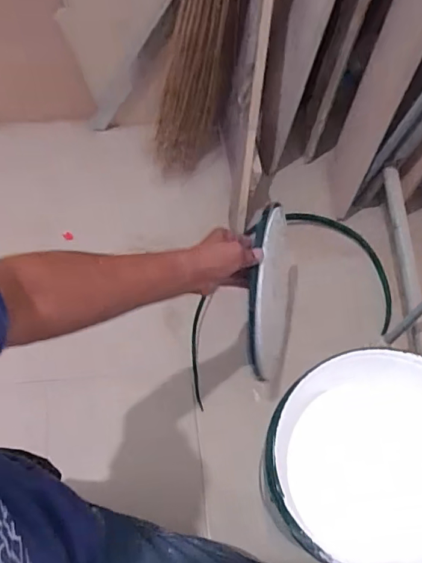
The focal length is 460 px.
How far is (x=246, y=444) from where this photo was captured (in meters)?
0.86

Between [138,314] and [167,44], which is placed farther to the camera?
[167,44]

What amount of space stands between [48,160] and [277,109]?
589mm

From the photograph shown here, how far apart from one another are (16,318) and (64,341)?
0.58 m

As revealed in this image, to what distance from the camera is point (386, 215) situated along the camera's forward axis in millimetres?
1153

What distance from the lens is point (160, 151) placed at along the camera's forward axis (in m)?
1.29

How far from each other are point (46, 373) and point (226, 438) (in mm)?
410

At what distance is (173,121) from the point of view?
4.093 feet

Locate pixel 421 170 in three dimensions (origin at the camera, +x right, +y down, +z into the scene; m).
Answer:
(0.436, -0.201, 1.050)

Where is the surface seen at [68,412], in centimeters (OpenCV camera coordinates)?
(-29.1, 27.5, 91.1)

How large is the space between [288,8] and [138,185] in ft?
1.60

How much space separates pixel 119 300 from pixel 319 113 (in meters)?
0.80

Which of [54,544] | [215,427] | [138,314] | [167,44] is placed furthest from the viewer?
[167,44]

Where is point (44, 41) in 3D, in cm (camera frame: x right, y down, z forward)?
(-46.5, -61.6, 159.1)

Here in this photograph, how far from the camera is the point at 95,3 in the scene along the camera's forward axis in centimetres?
153.0

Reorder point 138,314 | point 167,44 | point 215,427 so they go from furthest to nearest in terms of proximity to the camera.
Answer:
1. point 167,44
2. point 138,314
3. point 215,427

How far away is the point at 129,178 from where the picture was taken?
4.323 ft

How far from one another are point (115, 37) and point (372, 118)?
2.744ft

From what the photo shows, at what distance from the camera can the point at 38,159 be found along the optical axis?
1.35 meters

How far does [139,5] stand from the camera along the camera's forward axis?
153.8cm

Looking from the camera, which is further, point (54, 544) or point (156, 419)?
point (156, 419)

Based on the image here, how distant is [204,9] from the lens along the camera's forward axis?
106.8 centimetres

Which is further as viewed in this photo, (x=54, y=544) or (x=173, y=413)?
(x=173, y=413)
